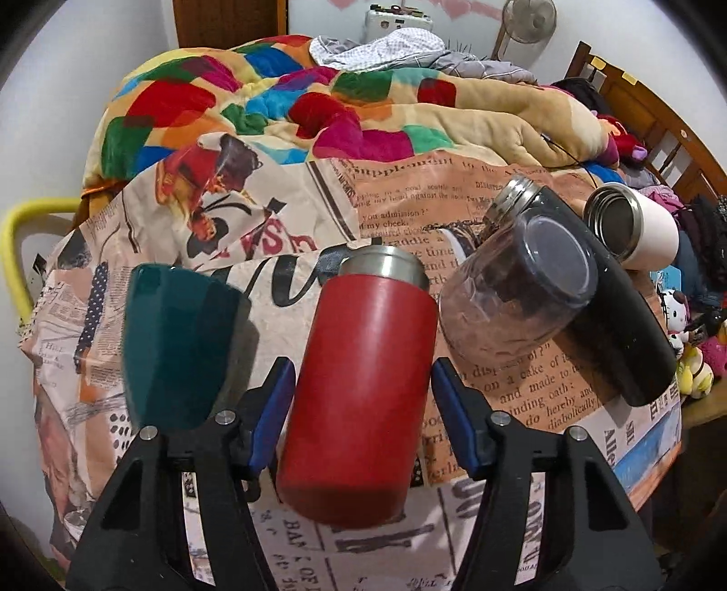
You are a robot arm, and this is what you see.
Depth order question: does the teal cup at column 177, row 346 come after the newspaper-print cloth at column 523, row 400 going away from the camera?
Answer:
no
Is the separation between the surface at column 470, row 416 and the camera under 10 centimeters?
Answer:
yes
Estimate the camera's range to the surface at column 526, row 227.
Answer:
11 centimeters
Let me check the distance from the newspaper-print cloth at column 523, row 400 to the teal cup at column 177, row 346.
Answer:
20 centimeters
